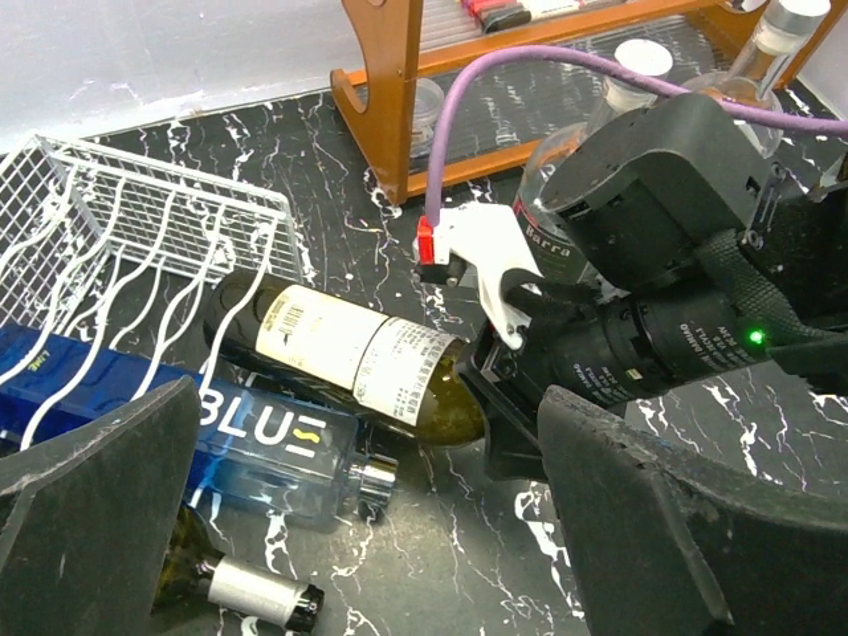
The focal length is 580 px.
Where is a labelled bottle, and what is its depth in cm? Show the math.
Pixel: (362, 361)
Opposite edges: (345, 406), (381, 315)
Span in the image = sqrt((381 - 345)^2 + (406 - 315)^2) = 98 px
Physical span: about 6.6 cm
Depth = focal length * physical span / span in the image = 580 * 6.6 / 98 = 39.1 cm
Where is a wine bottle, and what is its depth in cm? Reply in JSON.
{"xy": [741, 85], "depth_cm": 41.6}
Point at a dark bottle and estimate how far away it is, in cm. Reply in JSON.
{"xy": [207, 575], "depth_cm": 35.5}
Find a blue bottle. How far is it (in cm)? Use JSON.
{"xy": [277, 457], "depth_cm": 37.1}
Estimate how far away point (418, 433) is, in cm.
36.3
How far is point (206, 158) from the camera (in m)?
0.605
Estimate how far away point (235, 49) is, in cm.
61.4
